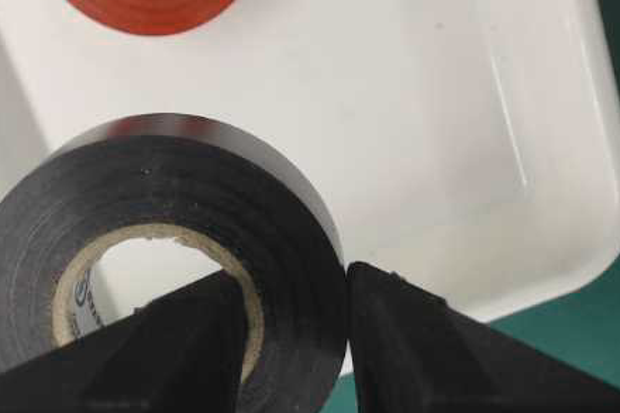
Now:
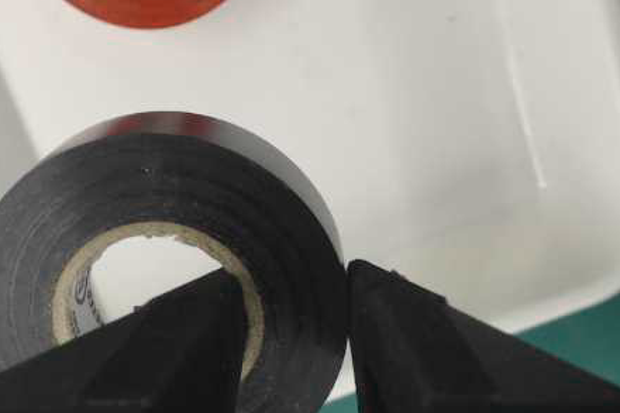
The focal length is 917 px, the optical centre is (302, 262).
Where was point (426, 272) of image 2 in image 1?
[416, 263]
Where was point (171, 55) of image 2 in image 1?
[175, 59]
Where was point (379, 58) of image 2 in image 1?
[371, 62]
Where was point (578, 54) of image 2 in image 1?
[556, 57]
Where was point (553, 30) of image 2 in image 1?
[533, 35]
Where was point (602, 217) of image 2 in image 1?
[580, 211]
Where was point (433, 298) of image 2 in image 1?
on the gripper
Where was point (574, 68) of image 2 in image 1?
[553, 71]
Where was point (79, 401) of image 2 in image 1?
on the gripper
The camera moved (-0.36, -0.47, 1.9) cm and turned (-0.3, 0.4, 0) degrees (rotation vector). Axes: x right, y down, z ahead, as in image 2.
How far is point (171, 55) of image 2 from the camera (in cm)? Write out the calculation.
Same point in image 1: (175, 59)
Lens distortion: small
With the camera's turn undone = (175, 59) rotated by (0.3, -0.4, 0) degrees = (168, 54)
Disparity in x = 168 - 171 = -3 px, too small to triangulate
Depth ≈ 28.6 cm
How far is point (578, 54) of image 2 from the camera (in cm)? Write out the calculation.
Same point in image 1: (556, 57)
Lens distortion: small
With the camera's turn undone = (556, 57) rotated by (0.3, -0.4, 0) degrees = (549, 52)
Disparity in x = 549 - 578 = -29 px
Pixels from centre = 549 - 302 = 247 px
Depth = (focal length × move right - pixels from centre × move ahead) / disparity = (917 × (-0.36) - 247 × 1.9) / (-29) = (-330.12 - 469.3) / (-29) = -799.42 / (-29) = 27.6 cm
